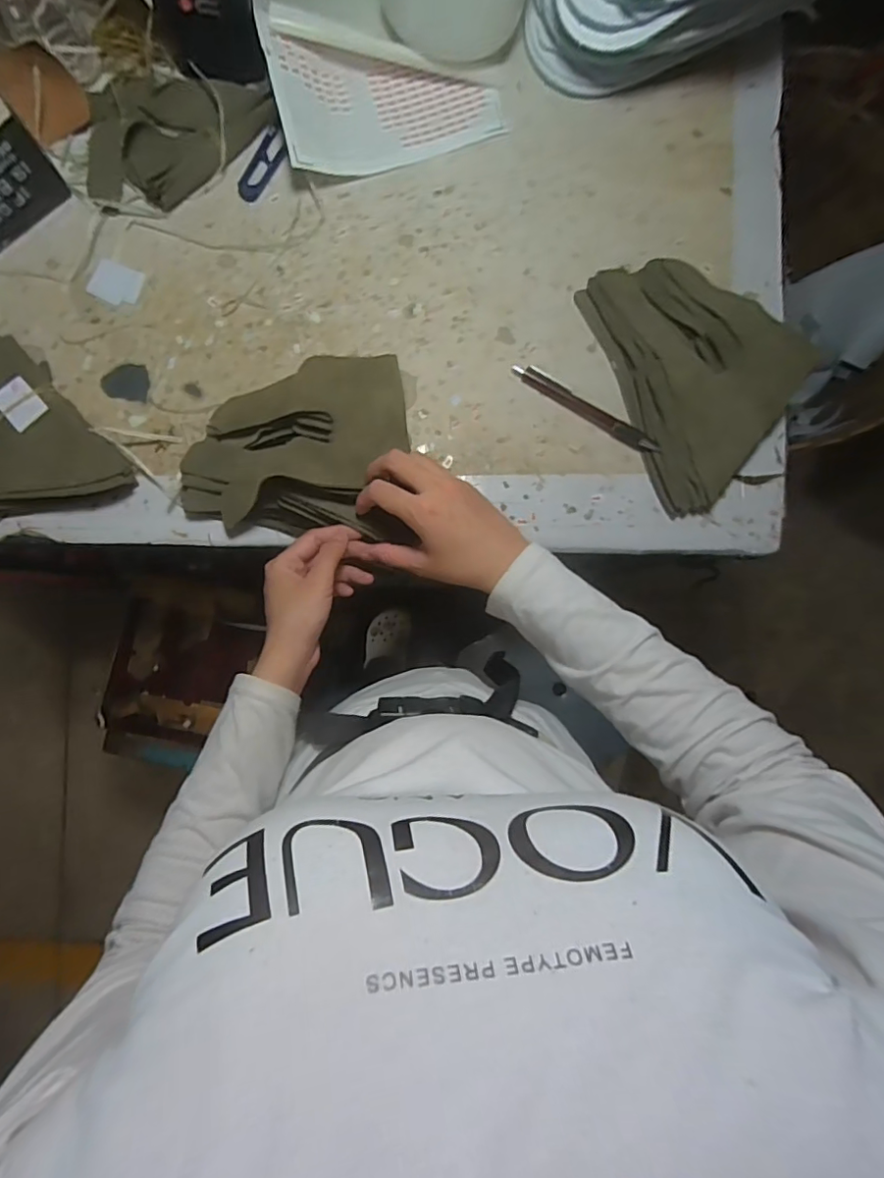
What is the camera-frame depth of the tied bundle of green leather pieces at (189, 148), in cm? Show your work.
Opposite edges: (90, 117), (275, 117)
True size parallel to the image plane ≈ 16.1 cm
Size in pixels = 275 - 90 = 185 px
Focal length ≈ 550 px
Distance = focal length × true size / size in pixels = 550 × 16.1 / 185 = 47.9 cm
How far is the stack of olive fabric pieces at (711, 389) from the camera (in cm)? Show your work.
Opposite edges: (576, 291), (766, 438)
True size parallel to the image plane ≈ 21.2 cm
Size in pixels = √((766 - 576)² + (438 - 291)²) = 240 px
Distance = focal length × true size / size in pixels = 550 × 21.2 / 240 = 48.6 cm
